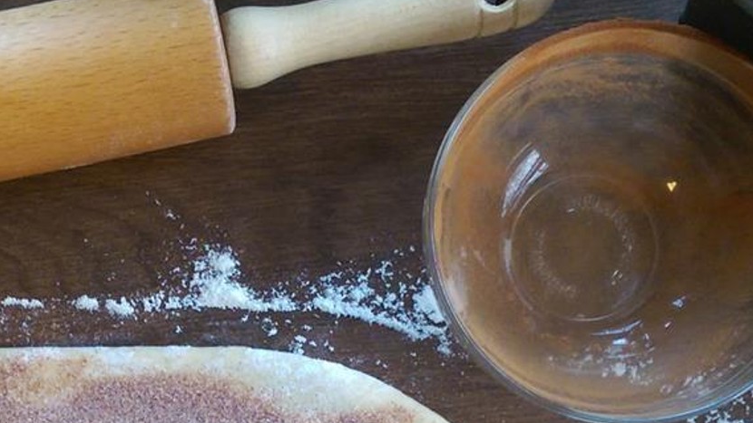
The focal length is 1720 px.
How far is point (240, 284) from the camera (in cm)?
57.5
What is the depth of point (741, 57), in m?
0.530
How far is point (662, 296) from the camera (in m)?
0.559
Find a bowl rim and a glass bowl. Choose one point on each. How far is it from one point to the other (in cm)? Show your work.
Bowl rim: pixel (633, 38), depth ~ 53.6 cm
Glass bowl: pixel (628, 224), depth ~ 56.1 cm
Offset in the image plane ~ 5.6 cm
Depth offset = 56.1 - 53.6 = 2.5 cm
Distance = sqrt(offset in the image plane**2 + depth offset**2) = sqrt(5.6**2 + 2.5**2) = 6.1 cm
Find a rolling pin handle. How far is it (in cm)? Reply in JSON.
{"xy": [390, 16], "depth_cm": 53.0}
